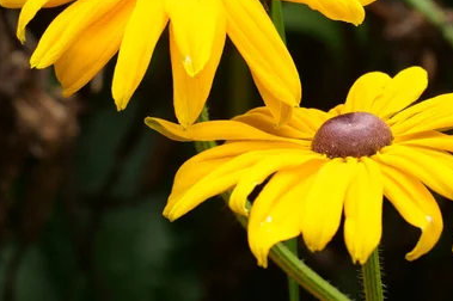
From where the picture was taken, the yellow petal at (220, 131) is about 12.3 in away.
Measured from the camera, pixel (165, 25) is 12.5 in away.
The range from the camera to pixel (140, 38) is 12.1 in.
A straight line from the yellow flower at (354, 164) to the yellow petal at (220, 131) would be 1.3 in long.
